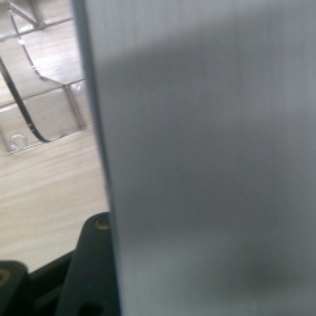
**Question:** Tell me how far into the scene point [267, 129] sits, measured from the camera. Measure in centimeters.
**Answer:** roughly 4.8 cm

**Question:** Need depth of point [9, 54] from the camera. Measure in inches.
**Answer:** roughly 10.9 in

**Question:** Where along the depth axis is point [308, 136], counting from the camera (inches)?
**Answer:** roughly 1.9 in

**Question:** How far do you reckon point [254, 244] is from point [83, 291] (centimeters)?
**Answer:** roughly 3.8 cm

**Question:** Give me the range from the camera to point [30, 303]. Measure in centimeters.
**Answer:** roughly 6.9 cm

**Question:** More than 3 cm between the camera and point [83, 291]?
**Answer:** yes

